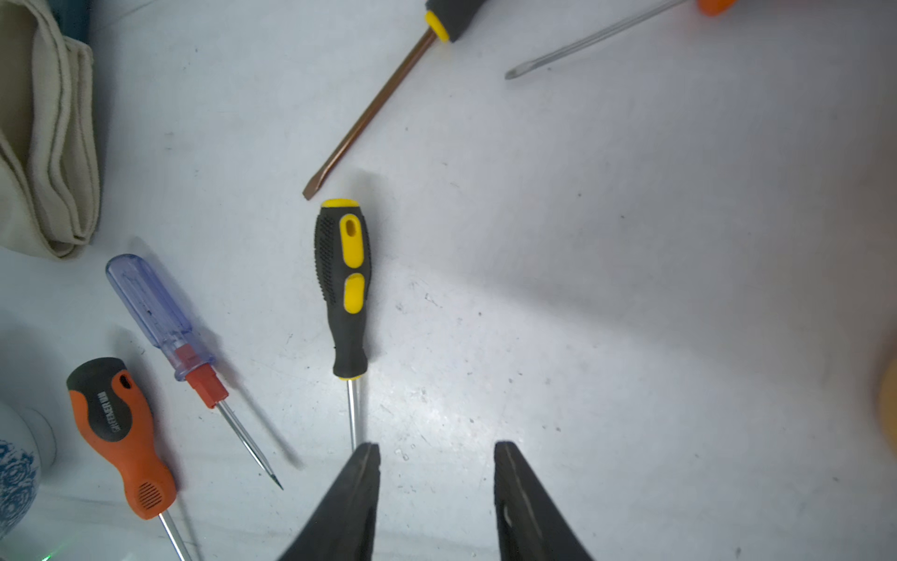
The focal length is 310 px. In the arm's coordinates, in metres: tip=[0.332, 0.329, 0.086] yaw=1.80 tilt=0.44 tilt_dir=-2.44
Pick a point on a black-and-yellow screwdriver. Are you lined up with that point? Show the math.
Black-and-yellow screwdriver: at (341, 228)
Where the gripper would land: (466, 376)
Offset right in the image ≈ -0.055 m
Offset up in the image ≈ 0.068 m
Image right, in the arm's axes = (cos(yaw), sin(yaw)) = (cos(1.80), sin(1.80)) = (-0.227, 0.974)
Image up, in the arm's axes = (-sin(yaw), cos(yaw)) = (-0.974, -0.227)
Move = offset right × image right + offset up × image up = -0.055 × (-0.227, 0.974) + 0.068 × (-0.974, -0.227) = (-0.054, -0.069) m
New position = tip + move = (0.332, 0.329) + (-0.054, -0.069) = (0.278, 0.260) m
Length of the move = √((-0.054)² + (-0.069)²) = 0.088 m
Lined up (within 0.02 m)? 0.088 ≥ 0.02, so no
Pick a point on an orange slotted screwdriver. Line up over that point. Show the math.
Orange slotted screwdriver: at (113, 417)
Where the gripper would land: (466, 376)
Offset right in the image ≈ -0.216 m
Offset up in the image ≈ -0.038 m
Image right, in the arm's axes = (cos(yaw), sin(yaw)) = (cos(1.80), sin(1.80)) = (-0.227, 0.974)
Image up, in the arm's axes = (-sin(yaw), cos(yaw)) = (-0.974, -0.227)
Move = offset right × image right + offset up × image up = -0.216 × (-0.227, 0.974) + (-0.038) × (-0.974, -0.227) = (0.086, -0.202) m
New position = tip + move = (0.332, 0.329) + (0.086, -0.202) = (0.418, 0.127) m
Length of the move = √(0.086² + (-0.202)²) = 0.220 m
Already lined up (within 0.02 m)? 0.220 ≥ 0.02, so no
